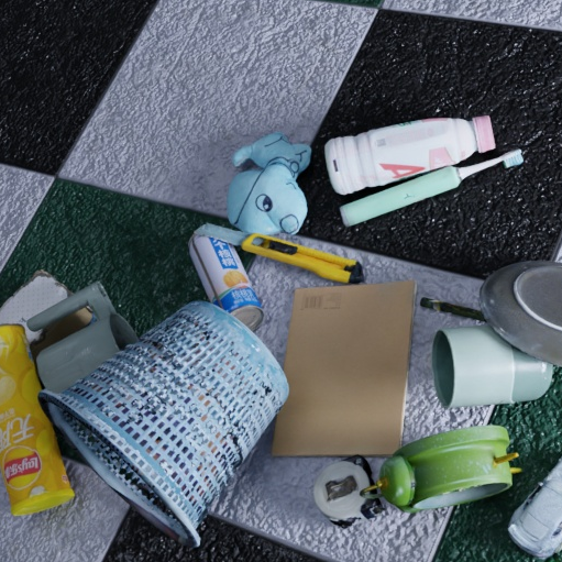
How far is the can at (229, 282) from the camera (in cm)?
120.7
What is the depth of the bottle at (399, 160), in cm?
119.9
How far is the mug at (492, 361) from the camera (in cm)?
104.1
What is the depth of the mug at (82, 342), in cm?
119.6
